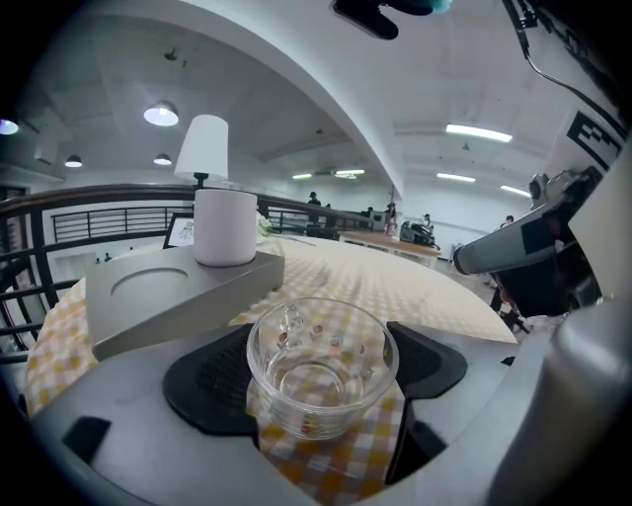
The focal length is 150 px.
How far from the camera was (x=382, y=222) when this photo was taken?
10.514 feet

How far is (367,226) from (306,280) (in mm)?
3194

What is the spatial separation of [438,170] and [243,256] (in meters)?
6.328

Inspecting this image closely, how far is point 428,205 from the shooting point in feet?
15.864

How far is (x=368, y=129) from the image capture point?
6.112ft

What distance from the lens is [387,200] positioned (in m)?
5.168

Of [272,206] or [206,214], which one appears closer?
[206,214]

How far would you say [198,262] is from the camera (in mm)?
156

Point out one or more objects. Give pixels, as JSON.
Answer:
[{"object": "clear glass cup", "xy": [322, 369]}]

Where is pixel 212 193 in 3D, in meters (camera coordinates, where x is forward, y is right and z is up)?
(0.134, -0.115, 0.063)

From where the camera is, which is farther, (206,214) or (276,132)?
(276,132)

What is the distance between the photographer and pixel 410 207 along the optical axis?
17.031ft

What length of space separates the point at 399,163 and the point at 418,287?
503.4 cm

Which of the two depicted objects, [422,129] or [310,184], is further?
[310,184]

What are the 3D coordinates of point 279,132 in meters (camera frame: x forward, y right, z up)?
(3.404, -1.103, 3.279)

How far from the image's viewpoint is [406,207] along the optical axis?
5277 millimetres

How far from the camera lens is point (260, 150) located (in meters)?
4.479

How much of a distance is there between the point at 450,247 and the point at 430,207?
69.21 inches
